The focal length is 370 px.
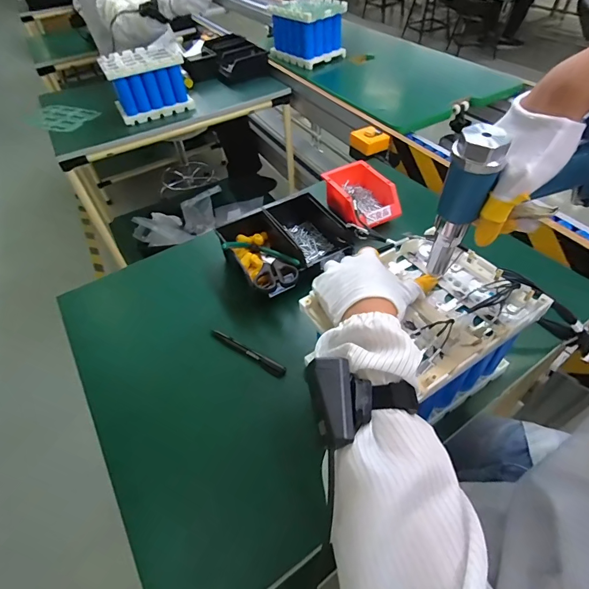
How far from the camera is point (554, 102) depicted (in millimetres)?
284

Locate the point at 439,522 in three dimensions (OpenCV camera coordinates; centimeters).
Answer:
(9.8, 15.4, 24.8)

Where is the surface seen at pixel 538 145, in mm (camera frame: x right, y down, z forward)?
(194, -118, 293)

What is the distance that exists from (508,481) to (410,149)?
83.8 cm

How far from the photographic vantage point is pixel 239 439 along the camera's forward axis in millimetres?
573

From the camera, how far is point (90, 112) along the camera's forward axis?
1.41 m

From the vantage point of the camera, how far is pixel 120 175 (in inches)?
101.03

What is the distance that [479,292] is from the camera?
0.46 m

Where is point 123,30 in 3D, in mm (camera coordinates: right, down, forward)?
(-658, -1016, 1415)

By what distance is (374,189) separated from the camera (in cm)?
84.0

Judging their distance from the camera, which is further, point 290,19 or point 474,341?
point 290,19

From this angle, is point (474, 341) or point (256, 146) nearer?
point (474, 341)

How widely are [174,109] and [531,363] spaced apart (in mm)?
1374

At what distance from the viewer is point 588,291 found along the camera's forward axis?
2.165ft

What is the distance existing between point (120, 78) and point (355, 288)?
1.23m

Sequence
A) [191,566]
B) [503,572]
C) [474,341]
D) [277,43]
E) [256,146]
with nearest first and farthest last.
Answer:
[503,572] < [474,341] < [191,566] < [277,43] < [256,146]

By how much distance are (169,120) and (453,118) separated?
3.265 feet

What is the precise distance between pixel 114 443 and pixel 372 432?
0.41 meters

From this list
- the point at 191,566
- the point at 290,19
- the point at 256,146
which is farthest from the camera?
the point at 256,146

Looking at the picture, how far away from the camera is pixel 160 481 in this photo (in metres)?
0.51

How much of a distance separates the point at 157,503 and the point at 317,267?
1.437 ft

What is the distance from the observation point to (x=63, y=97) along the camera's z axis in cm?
150.3
